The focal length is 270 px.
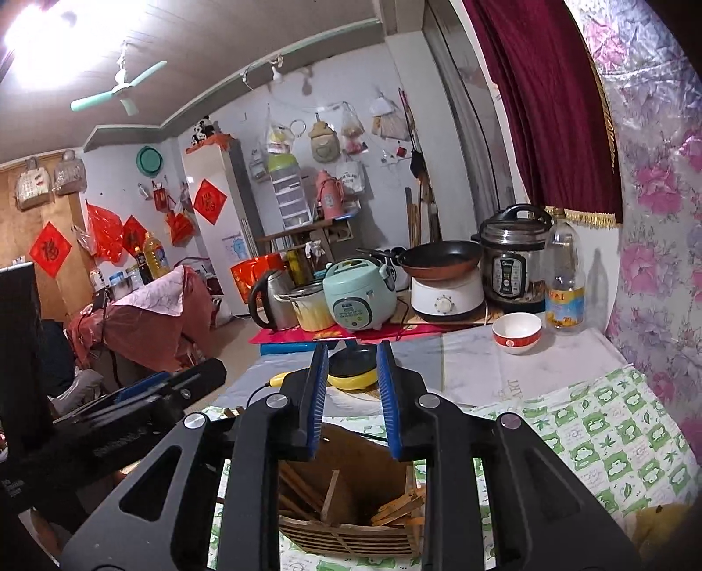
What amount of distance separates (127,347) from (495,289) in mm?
1748

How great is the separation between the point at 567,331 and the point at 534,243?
252 mm

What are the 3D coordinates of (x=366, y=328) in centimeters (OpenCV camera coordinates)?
(4.6, 14.3, 81.0)

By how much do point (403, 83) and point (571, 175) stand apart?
1721 mm

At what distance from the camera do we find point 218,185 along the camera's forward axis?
6.875ft

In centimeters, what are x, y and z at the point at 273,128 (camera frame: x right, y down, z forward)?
(-71.9, -141.7, 214.6)

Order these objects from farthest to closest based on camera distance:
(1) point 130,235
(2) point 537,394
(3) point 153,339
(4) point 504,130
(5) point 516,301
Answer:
(1) point 130,235
(3) point 153,339
(4) point 504,130
(5) point 516,301
(2) point 537,394

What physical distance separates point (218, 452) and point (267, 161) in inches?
101.42

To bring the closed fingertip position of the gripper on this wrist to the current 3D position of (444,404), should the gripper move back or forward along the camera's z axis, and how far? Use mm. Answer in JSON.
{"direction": "back", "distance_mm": 53}

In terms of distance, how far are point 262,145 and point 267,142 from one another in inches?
3.13

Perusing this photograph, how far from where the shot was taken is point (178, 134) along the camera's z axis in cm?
230.1

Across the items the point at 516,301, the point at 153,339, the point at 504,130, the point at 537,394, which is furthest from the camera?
the point at 153,339

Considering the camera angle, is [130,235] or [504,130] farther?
[130,235]

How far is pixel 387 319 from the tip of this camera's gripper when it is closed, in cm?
71.4

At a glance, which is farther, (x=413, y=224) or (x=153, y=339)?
(x=413, y=224)

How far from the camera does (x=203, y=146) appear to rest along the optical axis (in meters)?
1.990

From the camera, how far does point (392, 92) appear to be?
1.844 m

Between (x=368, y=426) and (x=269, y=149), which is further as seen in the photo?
(x=269, y=149)

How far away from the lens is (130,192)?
192.9 centimetres

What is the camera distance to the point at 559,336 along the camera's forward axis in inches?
19.38

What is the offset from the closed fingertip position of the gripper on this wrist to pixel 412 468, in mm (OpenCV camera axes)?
(53, 129, 65)

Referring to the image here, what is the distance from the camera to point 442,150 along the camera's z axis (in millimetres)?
1820

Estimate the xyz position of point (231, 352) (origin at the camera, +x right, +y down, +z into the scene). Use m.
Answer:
(-0.952, 0.564, 1.933)

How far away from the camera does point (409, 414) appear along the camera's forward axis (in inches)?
2.95

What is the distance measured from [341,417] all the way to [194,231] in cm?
284.6

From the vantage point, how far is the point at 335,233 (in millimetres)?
2093

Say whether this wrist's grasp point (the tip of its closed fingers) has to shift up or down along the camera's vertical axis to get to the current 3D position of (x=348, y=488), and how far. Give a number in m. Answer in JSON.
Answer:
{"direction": "down", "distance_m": 0.170}
